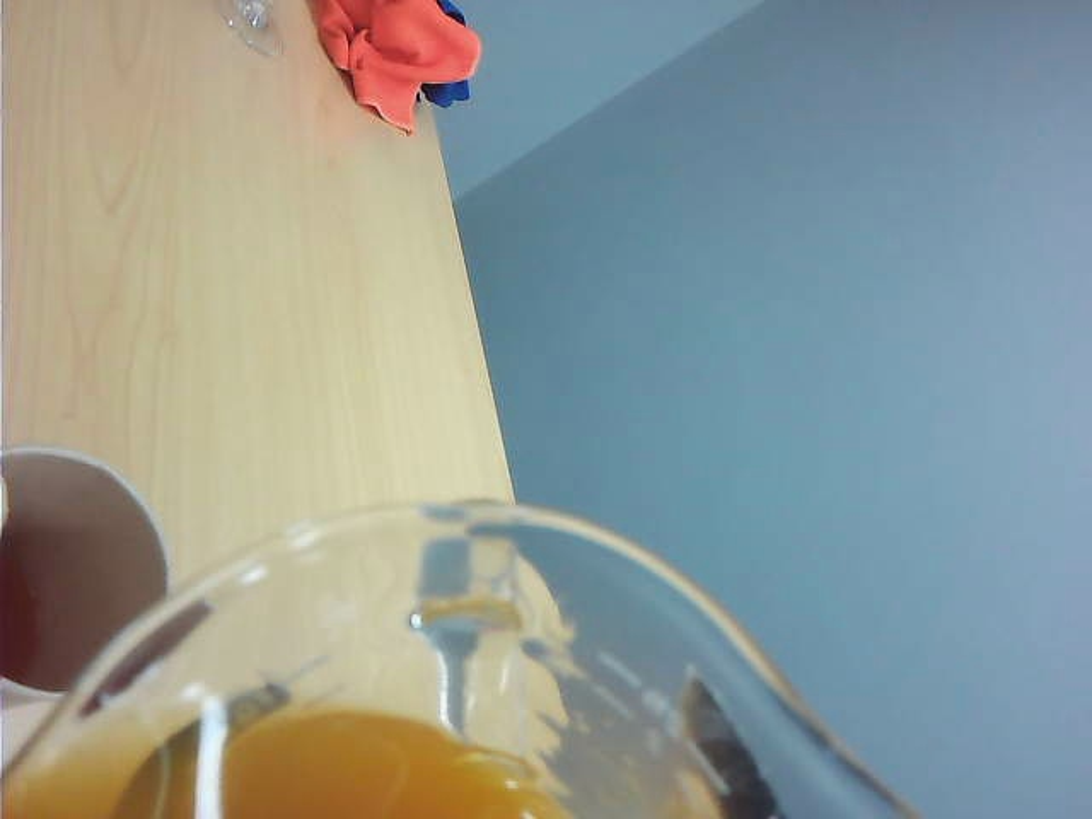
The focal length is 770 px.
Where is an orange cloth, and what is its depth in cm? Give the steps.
Location: (396, 46)
Opposite edges: (335, 67), (476, 67)
Apparent size = 476 - 335 = 141 px
Real size: about 14.9 cm
Depth = focal length * real size / apparent size = 770 * 14.9 / 141 = 81.4 cm
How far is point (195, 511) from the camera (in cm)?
39.0
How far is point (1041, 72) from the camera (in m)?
1.67
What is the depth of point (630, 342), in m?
2.01
